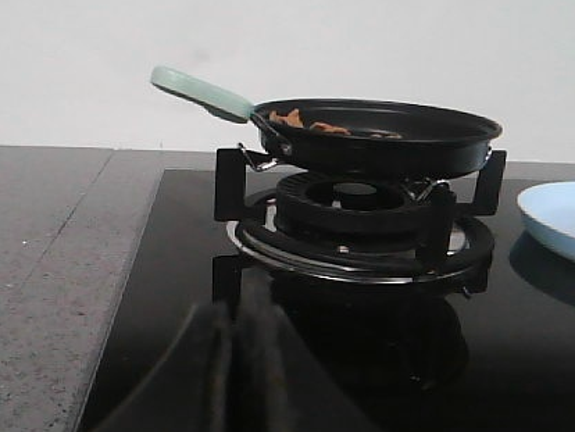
Input: Which sits in front relative to the camera, the mint-green handle near (199, 93) or the spot at (353, 18)?
Output: the mint-green handle near (199, 93)
Input: Say the depth of the spot at (303, 157). (Unit: cm)
Output: 40.8cm
Input: At what distance from the camera does the spot at (114, 2) appear, in cm?
Output: 67.2cm
Input: Say whether the spot at (131, 256) is located less than 30cm from the camera that shot this.
Output: no
Input: Need the farther of the spot at (350, 46) and the spot at (363, 397) from the camera.
Output: the spot at (350, 46)
